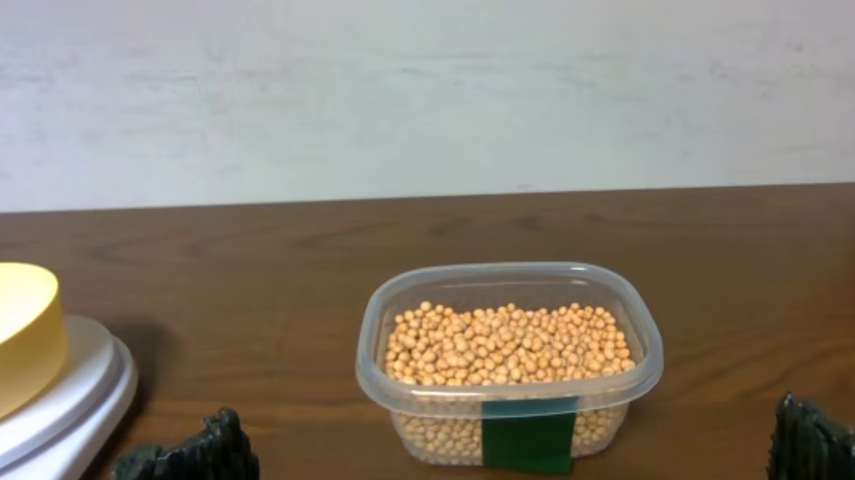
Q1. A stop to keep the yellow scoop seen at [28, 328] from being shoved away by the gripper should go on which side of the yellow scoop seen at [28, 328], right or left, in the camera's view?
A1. left

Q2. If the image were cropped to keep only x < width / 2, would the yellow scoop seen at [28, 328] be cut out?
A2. no

